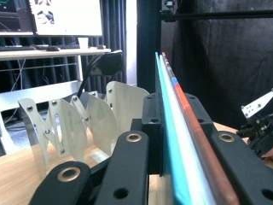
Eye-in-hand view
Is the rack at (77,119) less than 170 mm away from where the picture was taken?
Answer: no
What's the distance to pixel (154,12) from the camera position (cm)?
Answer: Roughly 152.2 cm from the viewpoint.
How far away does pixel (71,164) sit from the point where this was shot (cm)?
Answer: Around 6.4 cm.
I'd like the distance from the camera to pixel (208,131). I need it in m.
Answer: 0.077 m or so.
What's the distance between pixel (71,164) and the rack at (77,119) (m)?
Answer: Straight line: 0.297 m.
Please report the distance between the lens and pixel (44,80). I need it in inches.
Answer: The camera is 83.0 in from pixel (44,80).
